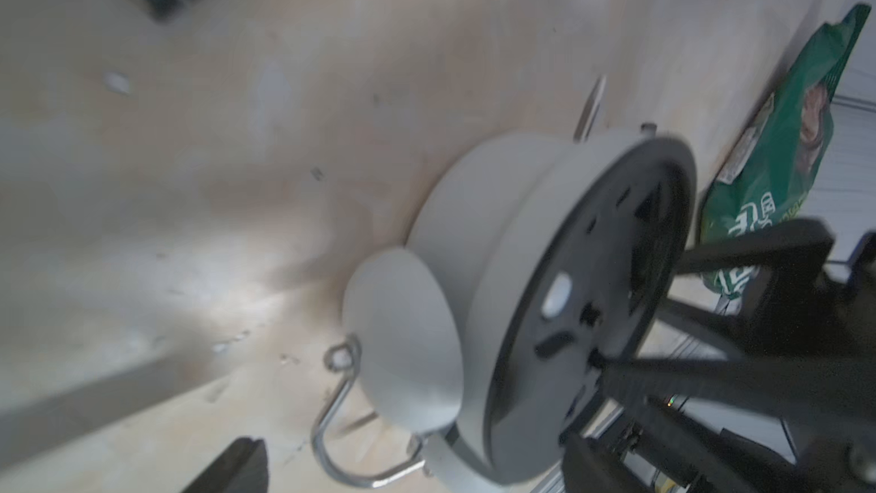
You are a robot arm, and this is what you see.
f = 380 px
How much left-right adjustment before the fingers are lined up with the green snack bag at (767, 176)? 30.8 cm right, approximately.
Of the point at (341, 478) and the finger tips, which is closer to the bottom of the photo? The point at (341, 478) is closer to the bottom edge than the finger tips.
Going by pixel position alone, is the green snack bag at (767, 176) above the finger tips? Yes.
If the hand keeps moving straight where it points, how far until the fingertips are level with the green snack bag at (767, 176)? Around 24.5 cm to go.
